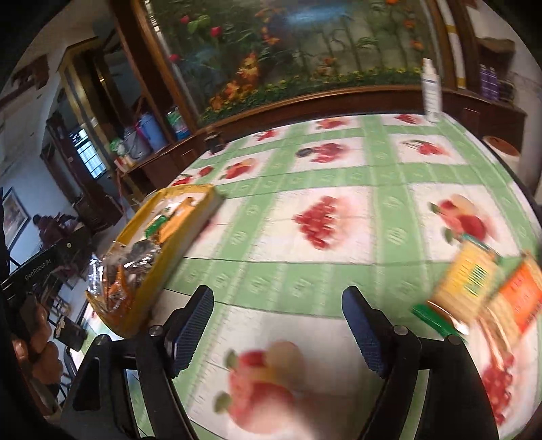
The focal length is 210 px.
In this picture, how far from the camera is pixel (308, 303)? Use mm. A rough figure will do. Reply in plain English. The range from the camera to pixel (308, 303) is 185mm.
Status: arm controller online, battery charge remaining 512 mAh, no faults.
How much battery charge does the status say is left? 512 mAh
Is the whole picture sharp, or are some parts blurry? Some parts are blurry, especially the nearer tablecloth and the packets on the right.
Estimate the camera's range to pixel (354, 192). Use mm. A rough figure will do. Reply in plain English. The depth of pixel (354, 192) is 275mm.
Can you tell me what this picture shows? Two dark gripper fingers reach over a table with a green-and-white checked, fruit-printed cloth, with a box of packaged items on the left and a couple of packets on the right.
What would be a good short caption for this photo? Gripper over a fruit-patterned tablecloth
